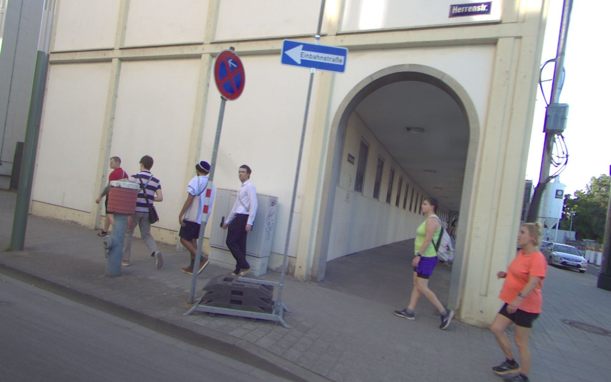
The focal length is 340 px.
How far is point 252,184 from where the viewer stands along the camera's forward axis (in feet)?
18.7

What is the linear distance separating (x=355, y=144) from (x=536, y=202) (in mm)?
4910

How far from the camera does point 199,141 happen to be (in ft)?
23.7

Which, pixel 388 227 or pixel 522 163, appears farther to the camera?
pixel 388 227

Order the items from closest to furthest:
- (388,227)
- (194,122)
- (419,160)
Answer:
(194,122) → (419,160) → (388,227)

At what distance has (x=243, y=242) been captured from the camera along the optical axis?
18.7ft

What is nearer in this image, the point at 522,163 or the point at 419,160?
the point at 522,163

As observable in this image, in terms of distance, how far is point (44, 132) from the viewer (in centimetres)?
919

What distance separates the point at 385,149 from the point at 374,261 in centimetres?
509

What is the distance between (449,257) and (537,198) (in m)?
1.63

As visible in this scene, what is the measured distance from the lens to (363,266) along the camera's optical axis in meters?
8.48

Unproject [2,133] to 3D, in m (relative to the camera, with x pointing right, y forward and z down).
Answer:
(-12.89, 14.35, -2.37)

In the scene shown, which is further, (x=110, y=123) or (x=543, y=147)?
(x=110, y=123)

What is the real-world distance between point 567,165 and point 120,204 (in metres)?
6.49

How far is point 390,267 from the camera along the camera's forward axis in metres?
8.99

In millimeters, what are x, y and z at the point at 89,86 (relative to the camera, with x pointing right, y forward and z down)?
(-5554, 8767, -2578)

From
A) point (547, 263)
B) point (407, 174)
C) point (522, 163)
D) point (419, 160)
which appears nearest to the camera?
point (547, 263)

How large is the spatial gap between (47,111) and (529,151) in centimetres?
1118

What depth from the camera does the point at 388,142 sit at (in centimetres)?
1205

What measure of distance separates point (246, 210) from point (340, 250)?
13.7 ft

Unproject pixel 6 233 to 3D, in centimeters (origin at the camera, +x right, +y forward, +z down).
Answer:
(-618, 687, 85)

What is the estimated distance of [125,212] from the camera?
4.84 m

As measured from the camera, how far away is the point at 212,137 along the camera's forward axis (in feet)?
23.5
